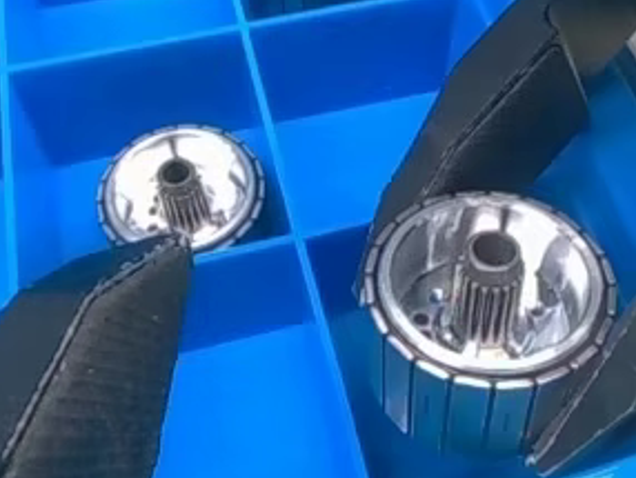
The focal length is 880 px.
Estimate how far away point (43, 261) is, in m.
0.180
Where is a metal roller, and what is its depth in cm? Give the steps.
Location: (488, 294)
Edge pixels: (396, 423), (548, 209)
Size in the image = sqrt((548 - 396)^2 + (423 - 209)^2) = 262 px
Real size ≈ 4.2 cm
Distance = focal length * real size / size in the image = 880 * 4.2 / 262 = 14.1 cm
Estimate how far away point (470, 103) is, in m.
0.151
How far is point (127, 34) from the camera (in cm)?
23.2
